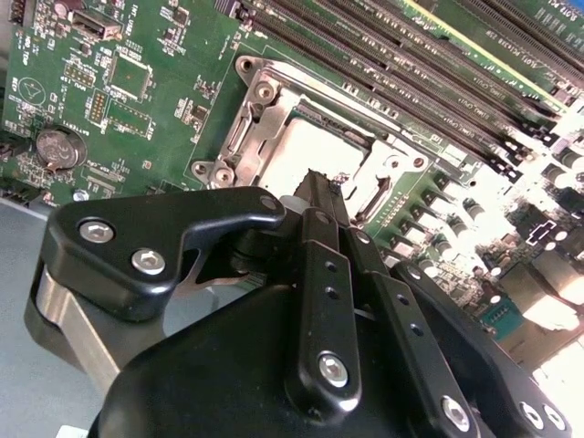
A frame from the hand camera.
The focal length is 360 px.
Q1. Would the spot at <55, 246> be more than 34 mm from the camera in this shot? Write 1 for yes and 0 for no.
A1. 1

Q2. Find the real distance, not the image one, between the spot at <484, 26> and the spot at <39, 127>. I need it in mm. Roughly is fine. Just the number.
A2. 209

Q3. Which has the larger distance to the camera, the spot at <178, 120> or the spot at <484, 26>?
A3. spot at <178, 120>

